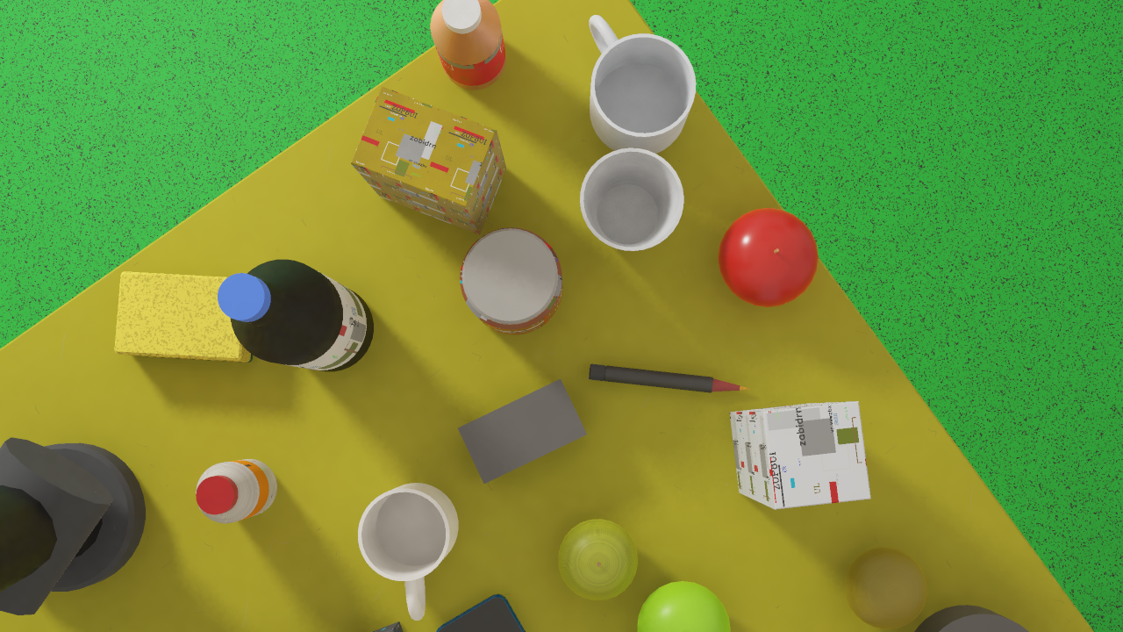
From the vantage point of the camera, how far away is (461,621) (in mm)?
1076

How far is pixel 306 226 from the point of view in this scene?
3.646ft

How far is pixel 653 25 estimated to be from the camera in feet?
6.323

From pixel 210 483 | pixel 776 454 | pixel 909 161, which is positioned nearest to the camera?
pixel 776 454

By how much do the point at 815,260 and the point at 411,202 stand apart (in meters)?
0.341

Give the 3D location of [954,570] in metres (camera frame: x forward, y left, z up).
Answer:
(1.085, -0.337, -0.218)

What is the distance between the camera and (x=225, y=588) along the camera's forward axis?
1088 millimetres

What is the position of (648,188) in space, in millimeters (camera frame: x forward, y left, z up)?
(1098, -76, 111)

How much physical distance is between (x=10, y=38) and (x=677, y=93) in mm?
1269

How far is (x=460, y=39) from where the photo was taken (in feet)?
3.306

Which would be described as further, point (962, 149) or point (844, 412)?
point (962, 149)

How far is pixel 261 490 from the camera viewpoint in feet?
3.410

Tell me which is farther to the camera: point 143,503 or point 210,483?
point 143,503

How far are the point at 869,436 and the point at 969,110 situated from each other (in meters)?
0.983

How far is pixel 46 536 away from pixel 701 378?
1.753ft

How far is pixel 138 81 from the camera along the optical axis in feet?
6.318

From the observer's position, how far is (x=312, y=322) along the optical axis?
89.6cm
